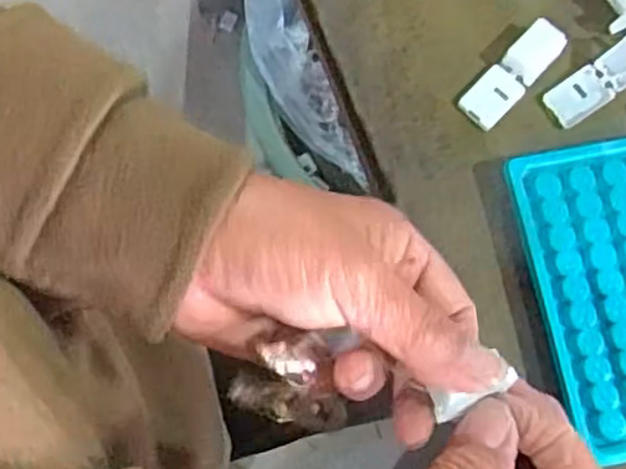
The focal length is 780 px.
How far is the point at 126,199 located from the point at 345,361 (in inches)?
3.42

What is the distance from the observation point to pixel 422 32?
0.361m

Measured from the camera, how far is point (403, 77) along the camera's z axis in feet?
1.170

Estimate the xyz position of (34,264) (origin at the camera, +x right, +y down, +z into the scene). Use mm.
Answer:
(-94, 10, 259)

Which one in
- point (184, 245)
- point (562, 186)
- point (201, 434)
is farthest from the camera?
point (201, 434)

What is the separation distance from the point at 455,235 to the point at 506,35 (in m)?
0.096

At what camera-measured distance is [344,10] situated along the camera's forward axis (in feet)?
1.178

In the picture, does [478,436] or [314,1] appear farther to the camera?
[314,1]

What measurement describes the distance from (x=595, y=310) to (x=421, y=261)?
0.316 feet

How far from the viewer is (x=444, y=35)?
362 mm

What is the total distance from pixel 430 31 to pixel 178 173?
166 mm

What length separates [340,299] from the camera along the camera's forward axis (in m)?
0.247

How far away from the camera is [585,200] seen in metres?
0.343

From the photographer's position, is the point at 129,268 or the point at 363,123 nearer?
the point at 129,268

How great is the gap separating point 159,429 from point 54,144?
0.634ft

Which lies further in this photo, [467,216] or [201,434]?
[201,434]

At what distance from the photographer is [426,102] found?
1.171ft

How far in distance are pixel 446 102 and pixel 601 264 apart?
9.8 cm

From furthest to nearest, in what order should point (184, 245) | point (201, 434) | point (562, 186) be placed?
point (201, 434), point (562, 186), point (184, 245)

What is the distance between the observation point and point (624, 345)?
332 mm

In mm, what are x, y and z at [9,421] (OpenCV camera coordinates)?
(-80, 49, 202)

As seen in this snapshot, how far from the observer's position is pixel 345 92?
0.355 meters

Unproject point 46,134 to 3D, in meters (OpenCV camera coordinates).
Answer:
(-0.084, -0.032, 0.244)
